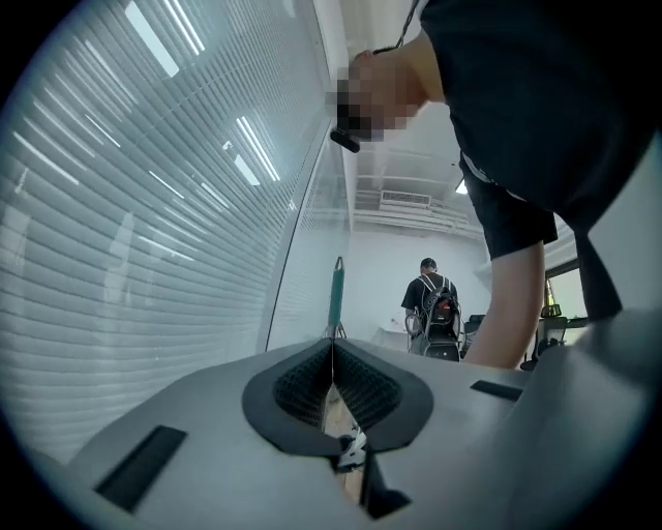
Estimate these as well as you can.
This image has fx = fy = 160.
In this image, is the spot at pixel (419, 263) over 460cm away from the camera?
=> No
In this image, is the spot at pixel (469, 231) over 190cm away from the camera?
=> Yes
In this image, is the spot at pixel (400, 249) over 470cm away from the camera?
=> No
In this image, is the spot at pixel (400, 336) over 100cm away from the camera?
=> Yes
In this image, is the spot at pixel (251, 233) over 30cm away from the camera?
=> Yes
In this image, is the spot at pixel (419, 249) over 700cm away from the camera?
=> No
